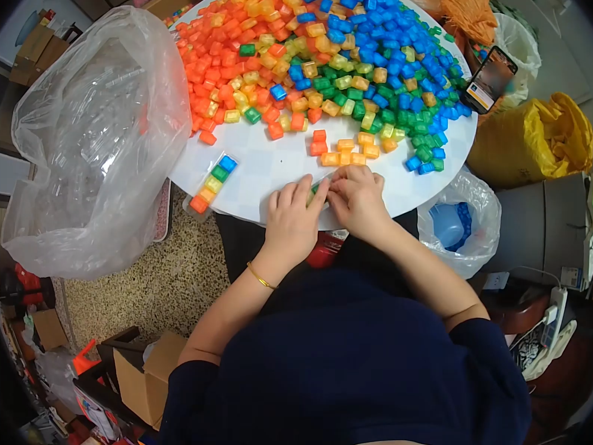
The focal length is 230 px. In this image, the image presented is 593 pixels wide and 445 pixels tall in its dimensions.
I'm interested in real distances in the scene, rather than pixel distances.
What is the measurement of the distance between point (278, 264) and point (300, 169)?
0.530 feet

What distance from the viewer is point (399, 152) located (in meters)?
0.371

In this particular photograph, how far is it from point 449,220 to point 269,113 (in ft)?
2.365

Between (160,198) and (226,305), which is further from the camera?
(160,198)

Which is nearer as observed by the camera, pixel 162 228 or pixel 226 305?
pixel 226 305

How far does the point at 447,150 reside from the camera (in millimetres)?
365

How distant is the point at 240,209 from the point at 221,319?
0.578ft

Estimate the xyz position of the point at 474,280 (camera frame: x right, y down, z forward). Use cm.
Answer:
(75.3, 25.0, 72.7)

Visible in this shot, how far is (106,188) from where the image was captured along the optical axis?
32.8 cm

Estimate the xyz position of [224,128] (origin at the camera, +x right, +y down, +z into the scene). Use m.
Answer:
(-0.131, -0.171, 0.377)

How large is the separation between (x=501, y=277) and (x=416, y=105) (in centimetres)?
83.9

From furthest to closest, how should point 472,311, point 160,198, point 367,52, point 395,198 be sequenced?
point 160,198 > point 395,198 > point 367,52 > point 472,311

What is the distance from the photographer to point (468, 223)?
75.8cm

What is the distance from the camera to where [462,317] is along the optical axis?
0.238 meters

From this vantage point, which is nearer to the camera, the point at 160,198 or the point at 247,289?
the point at 247,289

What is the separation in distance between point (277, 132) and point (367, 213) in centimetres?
20.1

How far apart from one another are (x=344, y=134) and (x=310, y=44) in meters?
0.170

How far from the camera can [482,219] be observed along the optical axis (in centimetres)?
56.2

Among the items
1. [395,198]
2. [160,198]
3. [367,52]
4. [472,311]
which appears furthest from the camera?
[160,198]

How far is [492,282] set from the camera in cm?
69.1

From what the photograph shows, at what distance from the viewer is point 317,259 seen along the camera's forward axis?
560 millimetres

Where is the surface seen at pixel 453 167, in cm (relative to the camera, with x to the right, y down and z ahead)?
(31.0, -10.6, 36.6)

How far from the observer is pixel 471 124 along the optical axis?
370mm
